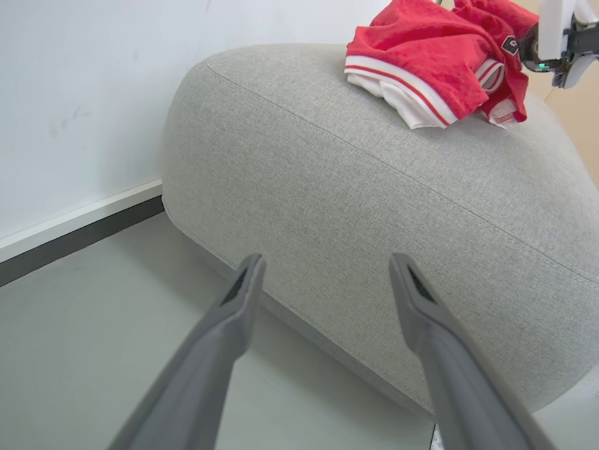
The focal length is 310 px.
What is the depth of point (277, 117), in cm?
30.4
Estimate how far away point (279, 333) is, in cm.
47.6
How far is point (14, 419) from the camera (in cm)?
30.3
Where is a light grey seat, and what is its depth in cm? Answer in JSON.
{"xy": [306, 183], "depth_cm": 29.8}
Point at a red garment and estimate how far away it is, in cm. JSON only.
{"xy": [442, 44], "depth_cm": 28.4}
